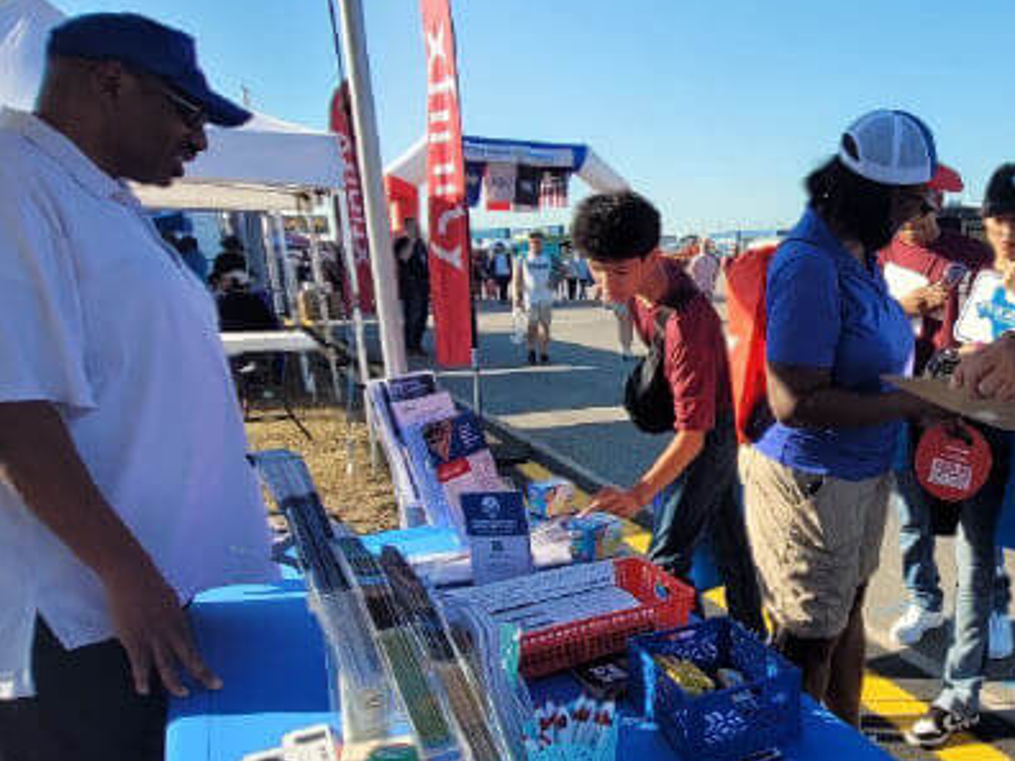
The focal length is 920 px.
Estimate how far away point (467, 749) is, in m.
1.095
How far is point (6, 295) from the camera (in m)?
1.086
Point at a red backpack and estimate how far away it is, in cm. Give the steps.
Pixel: (749, 339)
Edges: (747, 444), (749, 249)
Size in pixels = sqrt((749 - 747)^2 + (444 - 249)^2) = 195 px
True size: about 40.7 cm
Distance from the camera = focal length * true size / size in pixels = 920 * 40.7 / 195 = 192.0 cm
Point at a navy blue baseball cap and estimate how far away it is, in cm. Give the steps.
Pixel: (144, 57)
Edges: (65, 21), (249, 114)
Size in pixels = sqrt((249 - 65)^2 + (114 - 21)^2) = 206 px
True size: about 27.6 cm
Distance from the camera = focal length * true size / size in pixels = 920 * 27.6 / 206 = 123.3 cm
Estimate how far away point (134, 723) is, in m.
1.293
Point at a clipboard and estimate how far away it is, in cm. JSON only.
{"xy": [985, 406], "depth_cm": 120.3}
